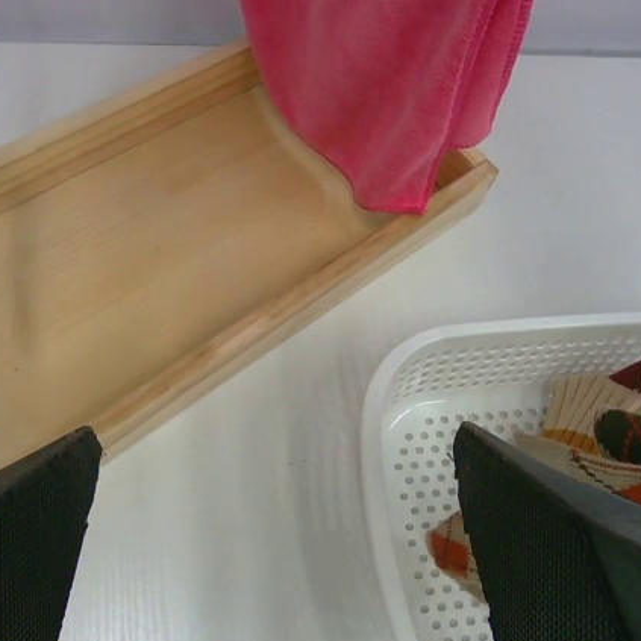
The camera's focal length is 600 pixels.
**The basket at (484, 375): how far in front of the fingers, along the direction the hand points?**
The basket at (484, 375) is 18.7 centimeters ahead.

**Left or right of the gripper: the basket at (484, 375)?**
The basket at (484, 375)? right.

